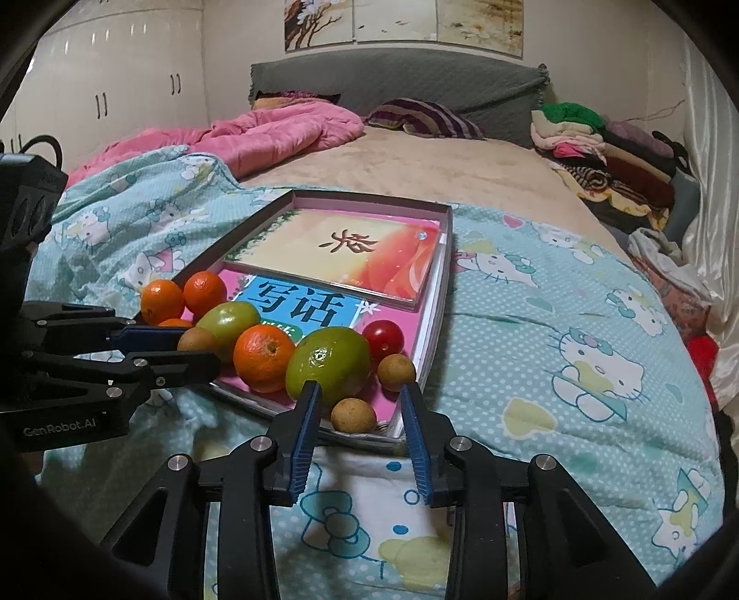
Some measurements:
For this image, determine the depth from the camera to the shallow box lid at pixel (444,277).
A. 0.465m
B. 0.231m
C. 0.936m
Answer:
B
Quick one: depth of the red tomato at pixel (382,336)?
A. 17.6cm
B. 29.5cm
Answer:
A
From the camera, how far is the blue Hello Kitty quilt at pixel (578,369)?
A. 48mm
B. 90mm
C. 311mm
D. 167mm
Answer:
D
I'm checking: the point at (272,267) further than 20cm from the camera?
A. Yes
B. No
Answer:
A
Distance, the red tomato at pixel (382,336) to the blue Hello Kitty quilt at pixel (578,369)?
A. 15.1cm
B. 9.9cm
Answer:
A
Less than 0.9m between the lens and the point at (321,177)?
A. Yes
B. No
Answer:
A
